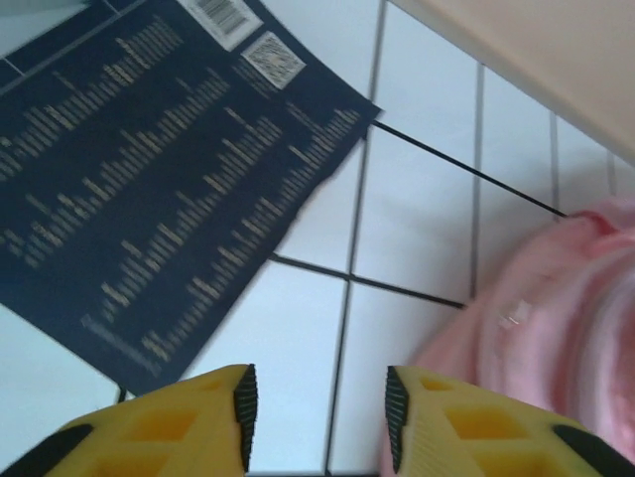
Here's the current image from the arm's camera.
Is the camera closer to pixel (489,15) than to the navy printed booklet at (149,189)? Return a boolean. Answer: False
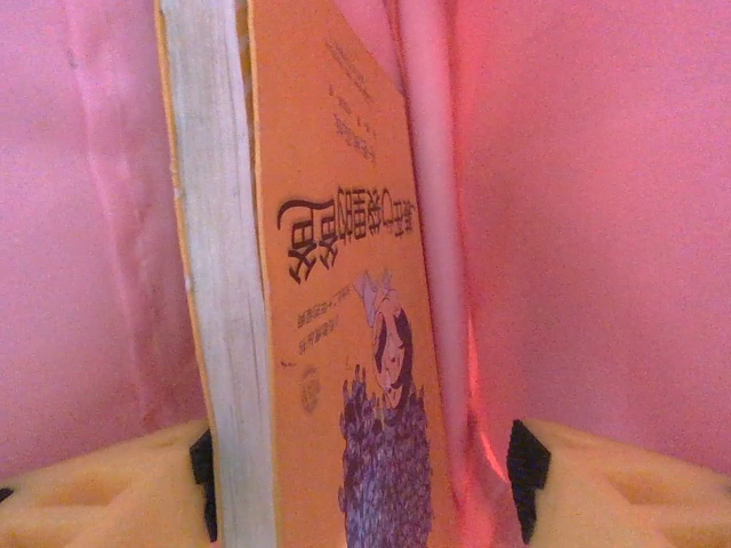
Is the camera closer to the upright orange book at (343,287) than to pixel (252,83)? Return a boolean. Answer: False
